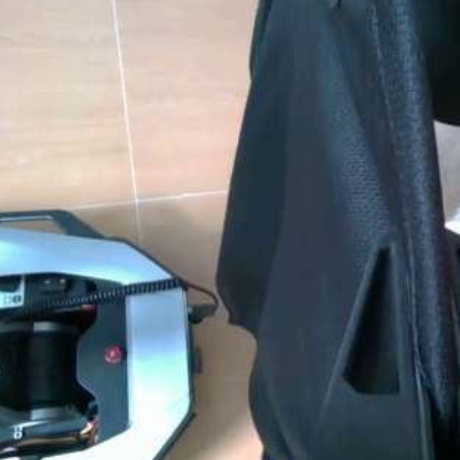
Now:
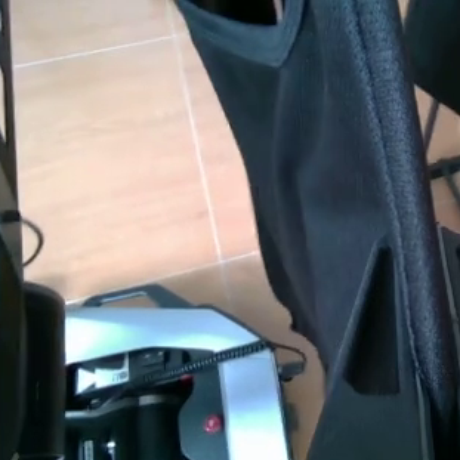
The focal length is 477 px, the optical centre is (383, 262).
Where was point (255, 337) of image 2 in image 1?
[167, 275]
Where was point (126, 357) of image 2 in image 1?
[22, 280]
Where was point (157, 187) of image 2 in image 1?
[72, 113]
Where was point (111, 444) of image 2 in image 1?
out of view
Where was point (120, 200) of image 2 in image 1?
[27, 120]
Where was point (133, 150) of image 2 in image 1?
[48, 69]
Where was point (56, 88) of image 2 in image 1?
out of view
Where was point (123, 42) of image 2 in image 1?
out of view
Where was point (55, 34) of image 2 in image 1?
out of view
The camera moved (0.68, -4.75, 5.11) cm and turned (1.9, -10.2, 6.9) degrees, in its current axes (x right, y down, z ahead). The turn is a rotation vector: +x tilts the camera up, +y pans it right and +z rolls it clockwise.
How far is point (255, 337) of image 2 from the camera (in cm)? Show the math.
Match in image 1: (167, 275)
Lens distortion: small
With the camera's turn undone = (167, 275) rotated by (-1.9, 10.2, -6.9) degrees = (266, 309)
Disparity in y = 309 − 337 = -28 px
Pixels from centre = 309 − 262 = 47 px
Depth = (focal length × move down − pixels from centre × move ahead) ÷ disparity = (477 × (-4.75) − 47 × 5.11) ÷ (-28) = (-2265.75 − 240.17) ÷ (-28) = -2505.92 ÷ (-28) = 89.5 cm
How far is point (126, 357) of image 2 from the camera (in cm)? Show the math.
Match in image 1: (22, 280)
Lens distortion: too large to triangulate
Depth ≈ 88.4 cm
